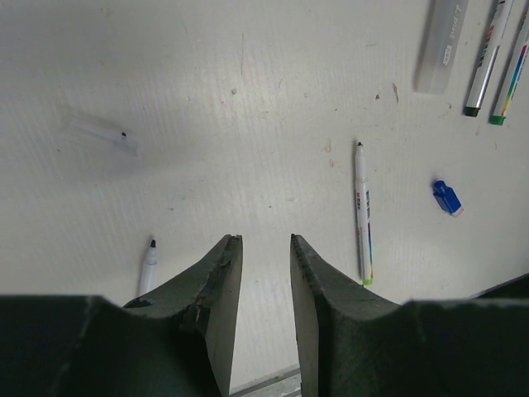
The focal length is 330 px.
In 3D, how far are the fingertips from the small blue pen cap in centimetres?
About 20.9cm.

